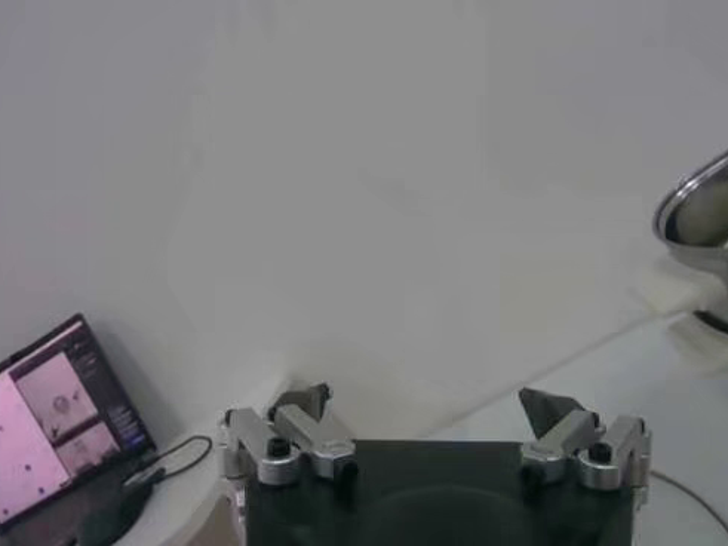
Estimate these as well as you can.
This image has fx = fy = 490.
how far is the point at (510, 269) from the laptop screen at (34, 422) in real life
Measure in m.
0.827
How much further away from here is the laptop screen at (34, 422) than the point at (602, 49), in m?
0.251
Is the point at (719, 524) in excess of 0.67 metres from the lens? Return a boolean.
false
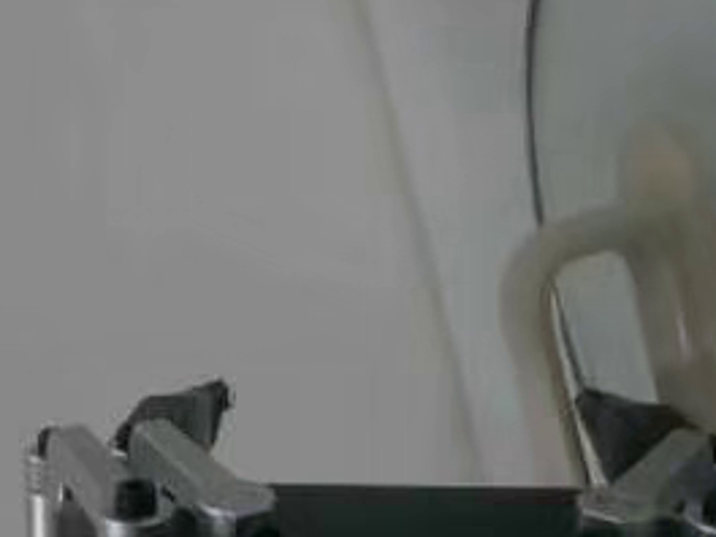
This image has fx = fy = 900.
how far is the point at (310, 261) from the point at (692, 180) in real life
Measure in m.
0.307
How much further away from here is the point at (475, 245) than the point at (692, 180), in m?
0.194
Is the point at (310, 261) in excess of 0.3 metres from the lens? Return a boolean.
true
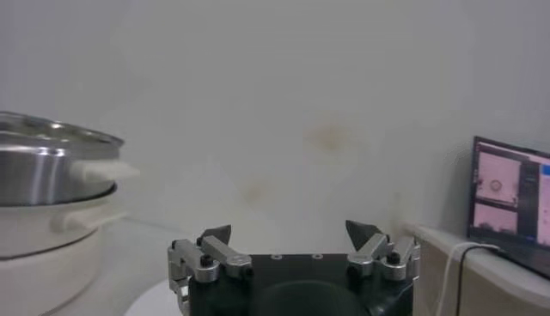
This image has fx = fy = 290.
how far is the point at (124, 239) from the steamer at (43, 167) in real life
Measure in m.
0.352
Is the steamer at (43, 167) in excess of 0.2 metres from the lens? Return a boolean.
true
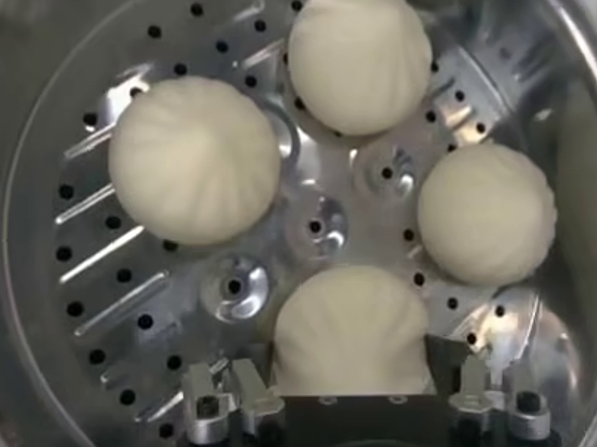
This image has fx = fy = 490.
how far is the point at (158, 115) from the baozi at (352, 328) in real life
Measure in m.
0.125
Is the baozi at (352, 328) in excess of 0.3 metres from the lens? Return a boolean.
false
